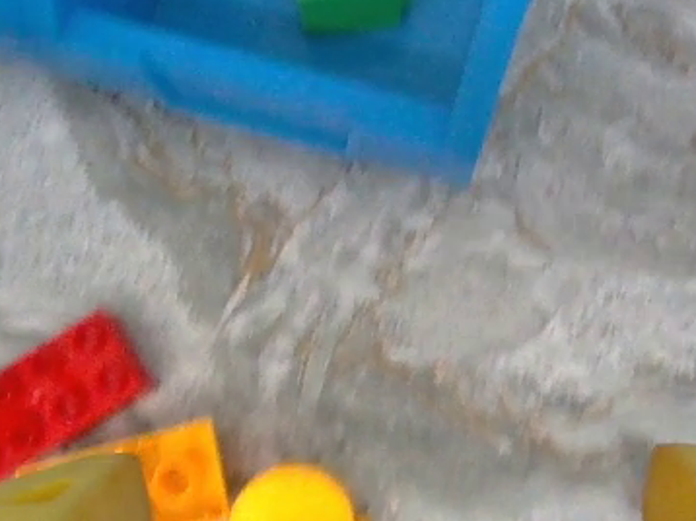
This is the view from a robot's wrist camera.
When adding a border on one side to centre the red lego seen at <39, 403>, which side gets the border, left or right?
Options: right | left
left
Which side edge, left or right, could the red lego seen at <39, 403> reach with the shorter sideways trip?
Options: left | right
left
